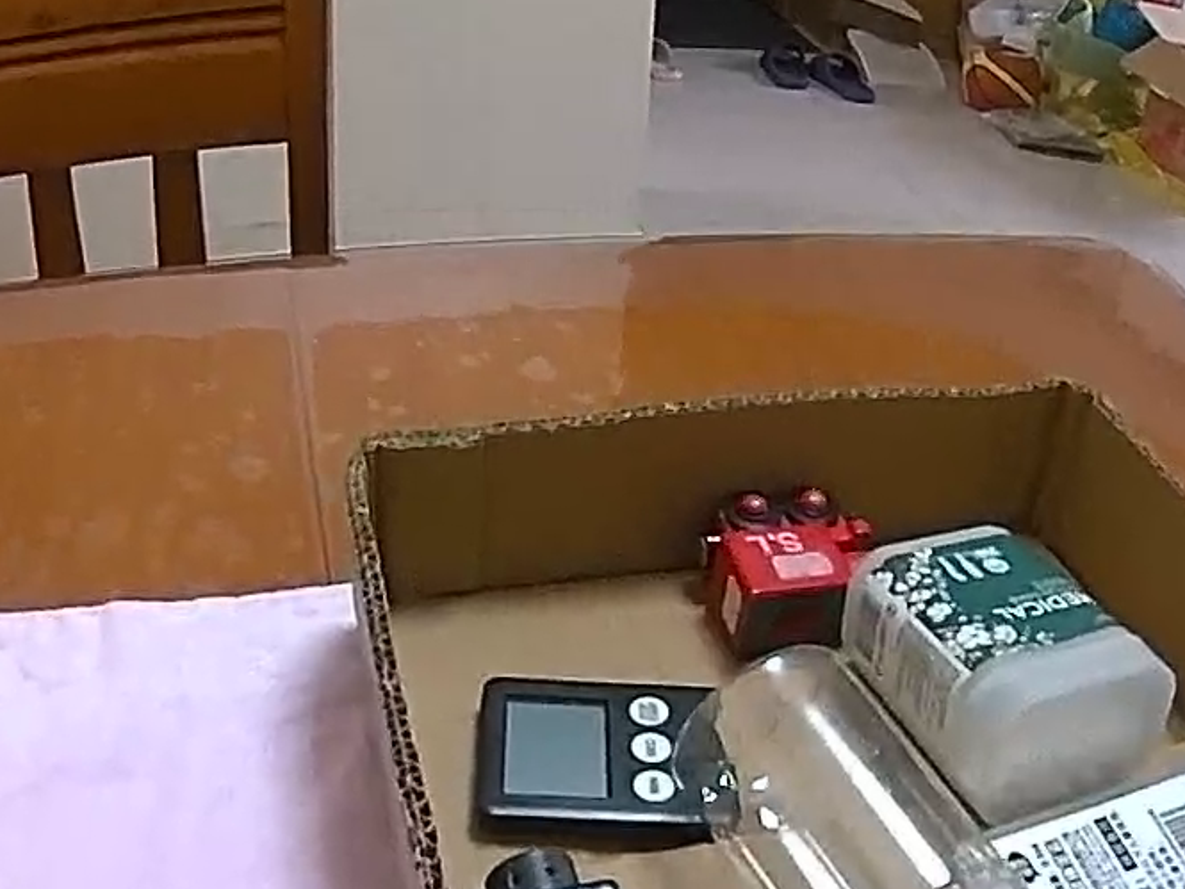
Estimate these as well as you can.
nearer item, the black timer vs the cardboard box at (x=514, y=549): the black timer
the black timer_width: 5.3 centimeters
